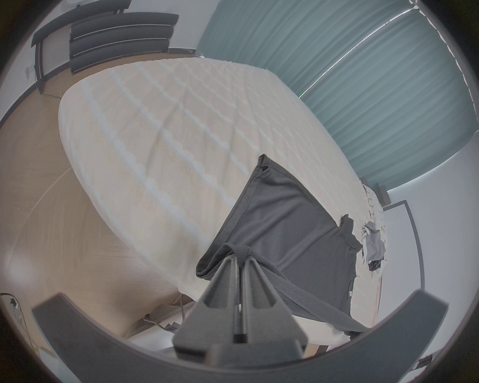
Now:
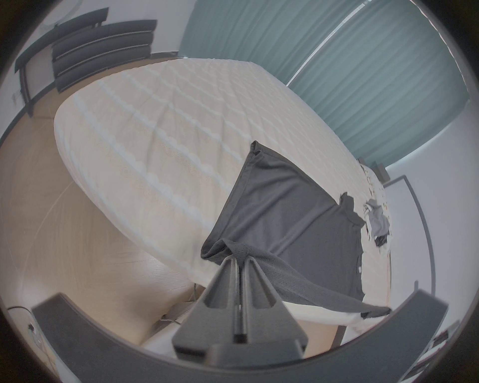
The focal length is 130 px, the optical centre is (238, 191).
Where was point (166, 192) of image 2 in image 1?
[164, 201]
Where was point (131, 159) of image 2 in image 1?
[131, 160]
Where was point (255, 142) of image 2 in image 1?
[264, 155]
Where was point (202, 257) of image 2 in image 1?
[196, 275]
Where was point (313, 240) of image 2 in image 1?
[310, 263]
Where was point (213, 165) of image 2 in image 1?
[218, 177]
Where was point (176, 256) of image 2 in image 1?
[168, 269]
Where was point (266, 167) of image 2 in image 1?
[272, 183]
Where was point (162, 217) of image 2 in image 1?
[157, 228]
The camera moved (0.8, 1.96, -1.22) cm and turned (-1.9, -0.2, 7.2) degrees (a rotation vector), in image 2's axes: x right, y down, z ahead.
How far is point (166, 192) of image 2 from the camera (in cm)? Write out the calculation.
In image 1: (164, 201)
Lens distortion: too large to triangulate
Estimated depth ≈ 17.7 cm
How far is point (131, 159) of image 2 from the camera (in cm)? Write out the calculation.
In image 1: (131, 160)
Lens distortion: too large to triangulate
Estimated depth ≈ 16.6 cm
